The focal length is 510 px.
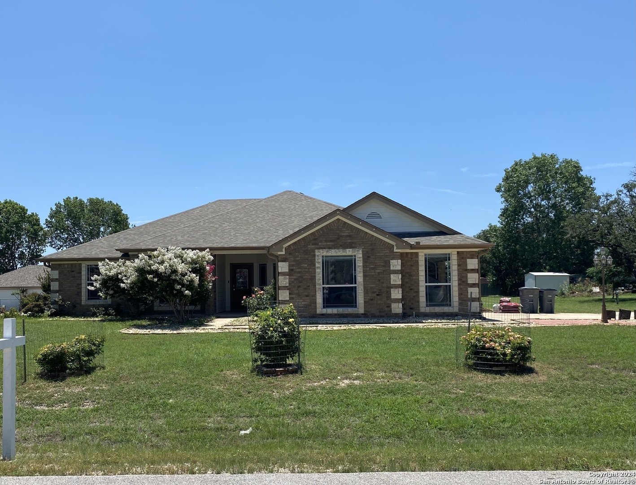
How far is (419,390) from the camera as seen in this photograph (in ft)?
27.5

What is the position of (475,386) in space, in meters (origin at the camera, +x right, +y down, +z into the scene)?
(2.69, 2.46, 8.66)

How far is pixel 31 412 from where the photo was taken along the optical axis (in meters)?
7.73

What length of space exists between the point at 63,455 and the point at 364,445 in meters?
3.51

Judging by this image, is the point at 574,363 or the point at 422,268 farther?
the point at 422,268

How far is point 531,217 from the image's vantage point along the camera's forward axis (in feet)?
189

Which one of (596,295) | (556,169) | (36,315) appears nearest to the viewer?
(36,315)

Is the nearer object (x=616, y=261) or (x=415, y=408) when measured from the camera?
(x=415, y=408)

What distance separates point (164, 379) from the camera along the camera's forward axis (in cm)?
924

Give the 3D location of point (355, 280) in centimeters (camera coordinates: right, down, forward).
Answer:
(138, 140, 1867)

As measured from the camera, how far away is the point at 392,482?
15.5 feet

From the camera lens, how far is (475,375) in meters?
9.34

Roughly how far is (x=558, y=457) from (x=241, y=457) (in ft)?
11.2

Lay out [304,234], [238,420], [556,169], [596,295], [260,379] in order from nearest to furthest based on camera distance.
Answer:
[238,420] < [260,379] < [304,234] < [596,295] < [556,169]

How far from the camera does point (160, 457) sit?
221 inches

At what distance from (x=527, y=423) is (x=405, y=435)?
70.6 inches

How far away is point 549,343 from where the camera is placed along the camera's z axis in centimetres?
1248

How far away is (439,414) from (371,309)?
11.3 meters

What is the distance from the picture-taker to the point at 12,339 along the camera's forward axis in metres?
5.54

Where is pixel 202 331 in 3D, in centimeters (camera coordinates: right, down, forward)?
(-365, 280, 1598)

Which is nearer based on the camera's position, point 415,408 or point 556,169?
point 415,408

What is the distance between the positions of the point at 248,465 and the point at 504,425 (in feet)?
11.9

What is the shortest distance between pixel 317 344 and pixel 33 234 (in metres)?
61.7
